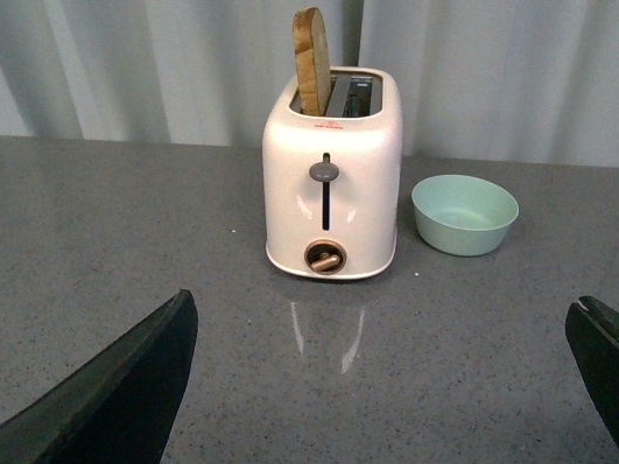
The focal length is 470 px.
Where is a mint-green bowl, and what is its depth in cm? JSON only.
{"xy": [465, 213], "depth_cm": 58.3}
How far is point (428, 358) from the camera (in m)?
0.39
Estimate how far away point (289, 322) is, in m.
0.42
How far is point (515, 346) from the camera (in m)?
0.41
